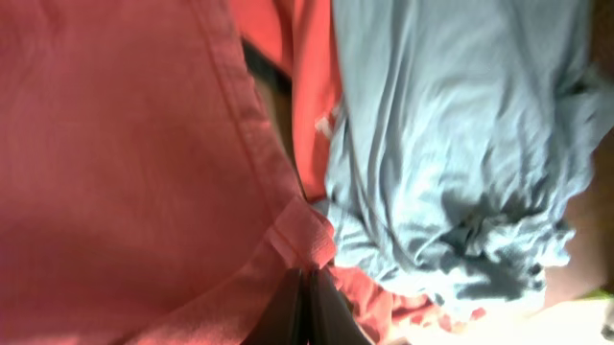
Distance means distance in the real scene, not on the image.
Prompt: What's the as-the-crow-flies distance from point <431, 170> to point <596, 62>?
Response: 246 mm.

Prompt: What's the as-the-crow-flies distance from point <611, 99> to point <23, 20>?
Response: 567 mm.

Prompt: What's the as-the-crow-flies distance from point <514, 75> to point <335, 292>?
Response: 340 mm.

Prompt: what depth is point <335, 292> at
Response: 76 mm.

